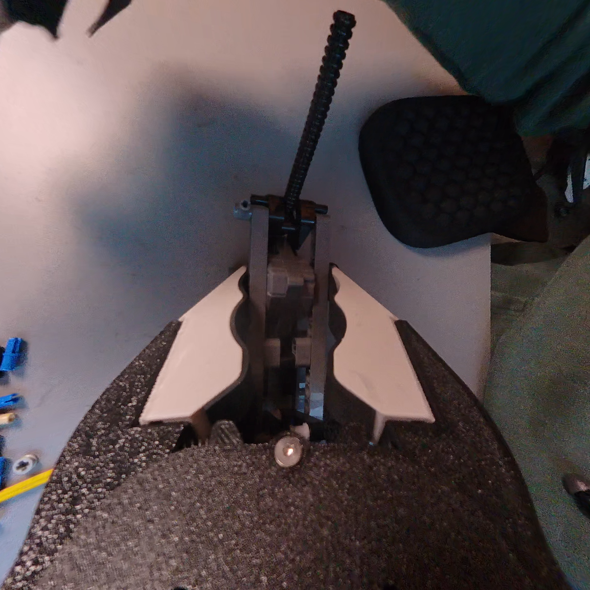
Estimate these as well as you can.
The scene depth at point (328, 167) is eight inches.
The scene depth at point (350, 224) is eight inches.
The scene depth at point (96, 309) is five inches.
The scene depth at point (415, 13) is six inches.
The scene depth at point (140, 206) is six inches.
The scene depth at point (348, 203) is eight inches.
The 3D distance between point (415, 13) and point (328, 167) comes to four inches.
